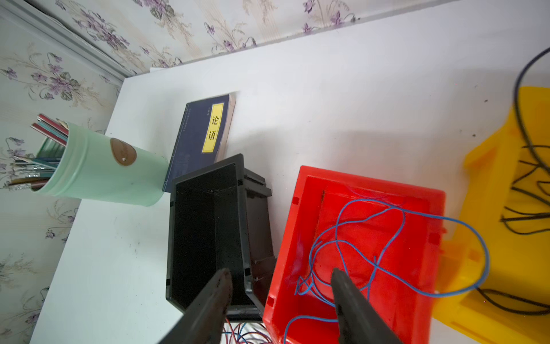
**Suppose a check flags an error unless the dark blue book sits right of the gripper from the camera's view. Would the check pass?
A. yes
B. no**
B.

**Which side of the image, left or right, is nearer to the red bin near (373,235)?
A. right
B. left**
A.

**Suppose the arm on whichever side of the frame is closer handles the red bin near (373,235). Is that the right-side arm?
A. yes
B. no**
A.

